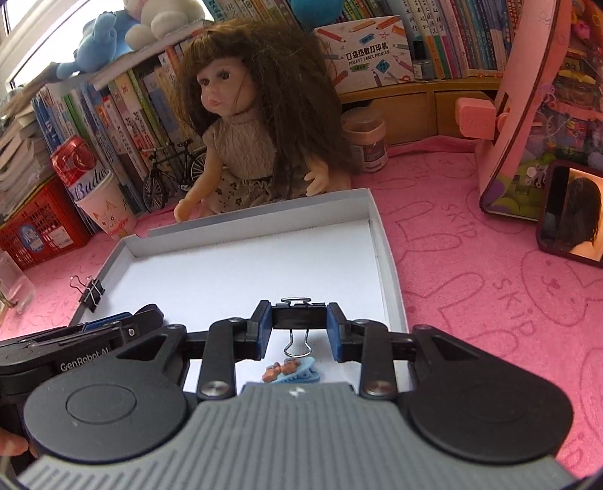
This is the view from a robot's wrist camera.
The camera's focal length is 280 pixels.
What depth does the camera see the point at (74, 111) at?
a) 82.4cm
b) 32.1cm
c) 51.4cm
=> b)
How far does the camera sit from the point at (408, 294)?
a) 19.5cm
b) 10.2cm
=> a)
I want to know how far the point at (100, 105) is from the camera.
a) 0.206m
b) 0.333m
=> b)
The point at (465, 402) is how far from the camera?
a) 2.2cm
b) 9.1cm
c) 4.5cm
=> c)
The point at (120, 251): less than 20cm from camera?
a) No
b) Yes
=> a)
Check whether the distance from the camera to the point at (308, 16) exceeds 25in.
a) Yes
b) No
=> b)
